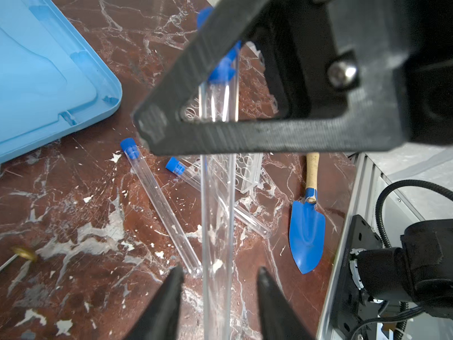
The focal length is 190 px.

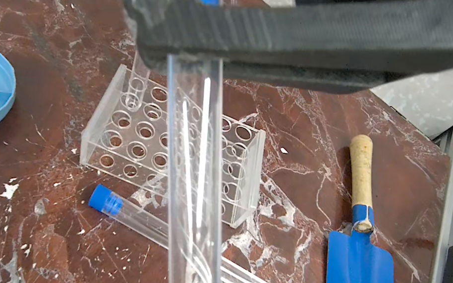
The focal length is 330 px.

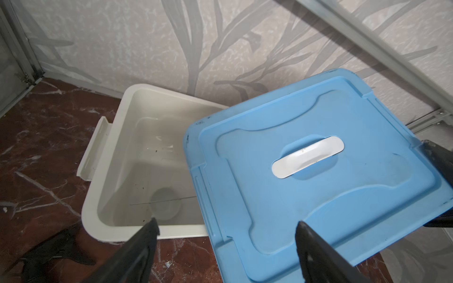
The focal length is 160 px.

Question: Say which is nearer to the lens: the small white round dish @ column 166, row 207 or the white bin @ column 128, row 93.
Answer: the white bin

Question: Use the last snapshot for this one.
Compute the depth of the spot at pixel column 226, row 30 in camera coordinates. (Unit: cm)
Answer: 36.9 centimetres

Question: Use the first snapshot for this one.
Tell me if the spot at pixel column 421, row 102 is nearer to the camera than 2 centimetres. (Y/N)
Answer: N

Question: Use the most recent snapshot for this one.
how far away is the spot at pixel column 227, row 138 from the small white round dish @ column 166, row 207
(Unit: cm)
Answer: 23.0 centimetres

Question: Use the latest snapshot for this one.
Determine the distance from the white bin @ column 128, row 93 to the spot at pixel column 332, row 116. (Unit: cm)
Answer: 32.9 centimetres

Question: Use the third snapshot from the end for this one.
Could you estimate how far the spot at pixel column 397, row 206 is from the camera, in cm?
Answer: 47.5 centimetres

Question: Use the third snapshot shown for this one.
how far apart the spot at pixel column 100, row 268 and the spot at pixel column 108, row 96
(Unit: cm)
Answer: 50.2 centimetres

